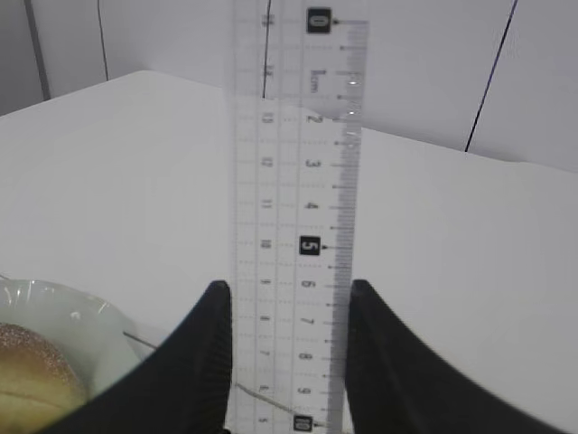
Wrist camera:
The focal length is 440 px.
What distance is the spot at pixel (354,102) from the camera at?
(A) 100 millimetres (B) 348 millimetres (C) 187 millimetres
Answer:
(A) 100 millimetres
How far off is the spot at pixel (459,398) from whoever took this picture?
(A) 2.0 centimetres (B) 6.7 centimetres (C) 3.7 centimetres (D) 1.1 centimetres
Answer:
(B) 6.7 centimetres
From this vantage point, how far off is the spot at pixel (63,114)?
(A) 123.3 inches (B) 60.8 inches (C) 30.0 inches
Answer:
(C) 30.0 inches
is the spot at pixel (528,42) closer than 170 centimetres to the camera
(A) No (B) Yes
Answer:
(B) Yes
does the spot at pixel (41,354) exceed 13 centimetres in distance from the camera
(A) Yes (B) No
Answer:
(A) Yes
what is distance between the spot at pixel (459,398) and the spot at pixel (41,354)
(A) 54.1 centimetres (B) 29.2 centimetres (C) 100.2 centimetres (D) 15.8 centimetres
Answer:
(B) 29.2 centimetres
